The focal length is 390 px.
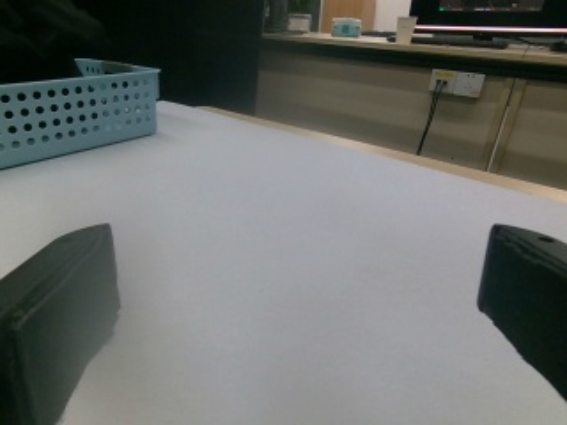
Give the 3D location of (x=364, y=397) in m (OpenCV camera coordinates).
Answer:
(0.037, 0.085, 0.178)

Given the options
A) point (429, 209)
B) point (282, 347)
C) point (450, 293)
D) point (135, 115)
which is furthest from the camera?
point (135, 115)

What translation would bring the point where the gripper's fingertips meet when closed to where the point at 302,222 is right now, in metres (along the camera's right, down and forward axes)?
(0.012, 0.002, 0.210)

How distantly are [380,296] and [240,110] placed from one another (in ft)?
4.258

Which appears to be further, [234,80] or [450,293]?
[234,80]

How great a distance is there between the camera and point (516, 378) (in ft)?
0.636

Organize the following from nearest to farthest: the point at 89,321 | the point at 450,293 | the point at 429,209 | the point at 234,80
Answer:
the point at 89,321 → the point at 450,293 → the point at 429,209 → the point at 234,80

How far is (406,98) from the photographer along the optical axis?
1.467 metres

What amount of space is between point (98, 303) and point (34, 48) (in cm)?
45.6

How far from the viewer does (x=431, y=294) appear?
0.248 metres

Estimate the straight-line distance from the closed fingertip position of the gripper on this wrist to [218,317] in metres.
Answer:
0.124

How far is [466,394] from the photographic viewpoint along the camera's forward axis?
183 mm

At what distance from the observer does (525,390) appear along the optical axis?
7.39 inches

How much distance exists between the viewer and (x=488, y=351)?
20.8cm

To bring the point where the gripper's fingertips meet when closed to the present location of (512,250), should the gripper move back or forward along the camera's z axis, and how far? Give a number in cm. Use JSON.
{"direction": "back", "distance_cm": 2.9}

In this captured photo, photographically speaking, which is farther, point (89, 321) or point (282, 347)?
point (282, 347)

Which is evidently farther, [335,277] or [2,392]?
[335,277]

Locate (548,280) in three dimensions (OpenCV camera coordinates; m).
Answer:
(0.050, 0.013, 0.075)

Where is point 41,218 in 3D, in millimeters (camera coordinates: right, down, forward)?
(-197, 5, 302)

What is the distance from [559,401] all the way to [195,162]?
1.198 ft

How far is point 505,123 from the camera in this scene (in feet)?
4.376

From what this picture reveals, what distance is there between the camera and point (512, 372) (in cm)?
19.7

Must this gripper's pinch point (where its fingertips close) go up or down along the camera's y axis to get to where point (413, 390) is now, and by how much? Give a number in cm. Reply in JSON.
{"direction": "down", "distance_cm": 7.7}

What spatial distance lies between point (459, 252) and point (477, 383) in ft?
0.408

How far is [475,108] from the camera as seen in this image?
136.6 cm

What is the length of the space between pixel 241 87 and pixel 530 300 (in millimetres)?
1424

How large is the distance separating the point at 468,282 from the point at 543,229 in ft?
0.410
